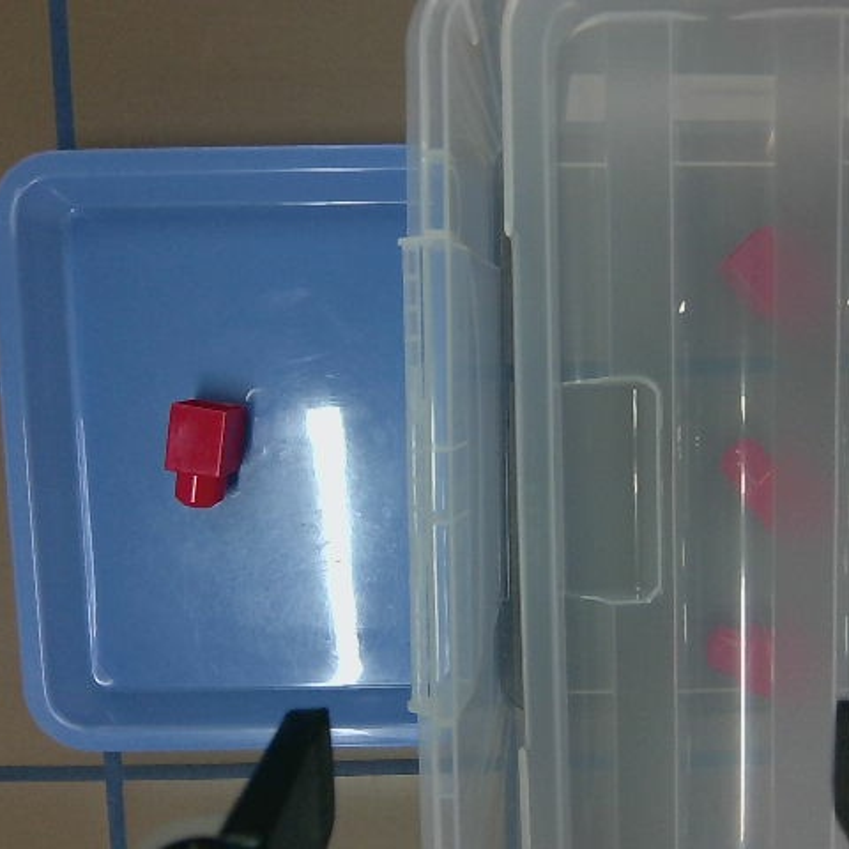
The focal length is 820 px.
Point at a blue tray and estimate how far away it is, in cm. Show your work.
Location: (165, 275)
Opposite edges: (197, 149), (208, 747)
Apparent size = sqrt((208 - 197)^2 + (747 - 149)^2) = 598 px
True size ≈ 33.8 cm
Distance from the camera = focal length * true size / apparent size = 820 * 33.8 / 598 = 46.3 cm
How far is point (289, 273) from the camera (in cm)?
46.6
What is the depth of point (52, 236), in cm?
45.7
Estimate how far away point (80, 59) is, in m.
0.456
